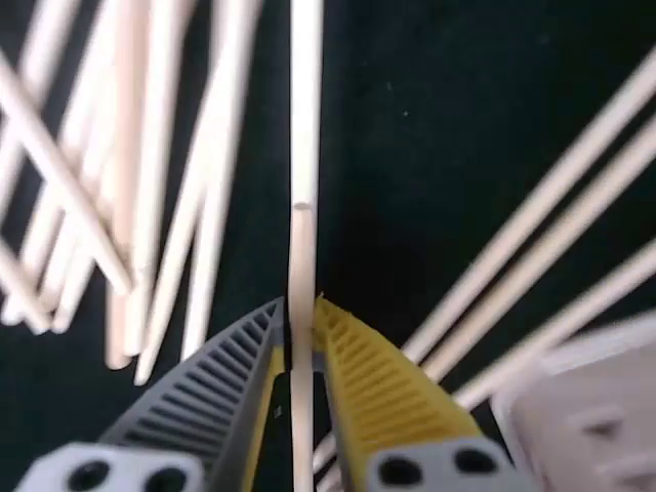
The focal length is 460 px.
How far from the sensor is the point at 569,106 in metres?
0.113

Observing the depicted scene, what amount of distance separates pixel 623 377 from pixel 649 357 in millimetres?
11

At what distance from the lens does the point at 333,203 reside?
12.4cm

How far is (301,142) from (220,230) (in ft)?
0.111

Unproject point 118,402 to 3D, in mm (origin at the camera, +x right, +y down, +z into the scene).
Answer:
(-65, 54, 154)

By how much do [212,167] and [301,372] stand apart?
6.1 cm

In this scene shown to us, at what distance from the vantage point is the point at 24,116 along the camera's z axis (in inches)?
4.52

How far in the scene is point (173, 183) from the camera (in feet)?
0.398

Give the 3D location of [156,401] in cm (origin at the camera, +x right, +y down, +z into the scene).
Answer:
(-3.1, 3.1, 9.1)

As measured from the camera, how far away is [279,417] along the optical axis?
0.150 metres

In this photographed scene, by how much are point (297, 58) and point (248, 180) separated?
0.108 feet

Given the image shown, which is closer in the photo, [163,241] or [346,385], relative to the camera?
[346,385]

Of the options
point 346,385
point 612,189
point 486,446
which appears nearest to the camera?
point 486,446

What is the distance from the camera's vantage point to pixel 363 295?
0.136 meters

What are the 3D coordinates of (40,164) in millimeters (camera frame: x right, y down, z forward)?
(-70, -19, 118)

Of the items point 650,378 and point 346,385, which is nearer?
point 346,385

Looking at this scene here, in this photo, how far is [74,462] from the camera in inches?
2.79

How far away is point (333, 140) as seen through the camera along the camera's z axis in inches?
4.60

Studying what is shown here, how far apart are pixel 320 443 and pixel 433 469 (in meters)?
0.094

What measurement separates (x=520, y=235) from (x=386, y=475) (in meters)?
0.079

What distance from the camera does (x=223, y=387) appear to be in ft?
0.318

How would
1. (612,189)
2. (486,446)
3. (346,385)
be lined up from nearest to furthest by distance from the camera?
(486,446) → (346,385) → (612,189)

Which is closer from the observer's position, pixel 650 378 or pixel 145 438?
pixel 145 438
